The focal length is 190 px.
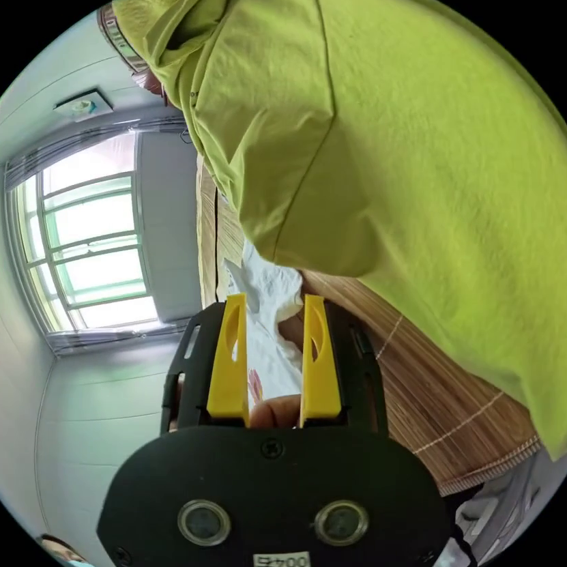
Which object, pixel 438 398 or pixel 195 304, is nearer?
pixel 438 398

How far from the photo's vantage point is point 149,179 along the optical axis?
1915mm

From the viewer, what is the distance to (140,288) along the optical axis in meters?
2.547

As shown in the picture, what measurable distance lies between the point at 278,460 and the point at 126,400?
330.2 centimetres

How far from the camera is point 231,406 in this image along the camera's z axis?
5.6 centimetres

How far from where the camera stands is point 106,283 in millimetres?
2182

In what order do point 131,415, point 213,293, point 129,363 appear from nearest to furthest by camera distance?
point 213,293, point 131,415, point 129,363

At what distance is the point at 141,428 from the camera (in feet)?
5.294

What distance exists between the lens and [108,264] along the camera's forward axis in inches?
83.27

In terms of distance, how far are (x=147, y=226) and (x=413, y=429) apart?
2.997 m

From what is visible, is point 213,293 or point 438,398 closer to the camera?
point 438,398

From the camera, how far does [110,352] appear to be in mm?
2325

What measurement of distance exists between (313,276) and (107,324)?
3.696 meters

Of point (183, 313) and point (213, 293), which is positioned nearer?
point (213, 293)

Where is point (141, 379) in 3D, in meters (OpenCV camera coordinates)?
(-2.196, 1.423, 2.194)

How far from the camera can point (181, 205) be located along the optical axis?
227.7 cm

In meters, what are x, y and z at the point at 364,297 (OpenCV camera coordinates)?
(0.071, 0.011, 0.160)

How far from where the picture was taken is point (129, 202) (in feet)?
6.451

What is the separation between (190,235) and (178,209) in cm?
40.9

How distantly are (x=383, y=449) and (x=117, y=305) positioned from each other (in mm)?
3504

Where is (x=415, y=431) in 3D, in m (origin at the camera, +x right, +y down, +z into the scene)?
(0.112, 0.117, 0.103)

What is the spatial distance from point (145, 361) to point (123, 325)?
705 mm

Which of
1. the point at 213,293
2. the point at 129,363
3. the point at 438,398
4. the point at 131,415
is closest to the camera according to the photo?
the point at 438,398
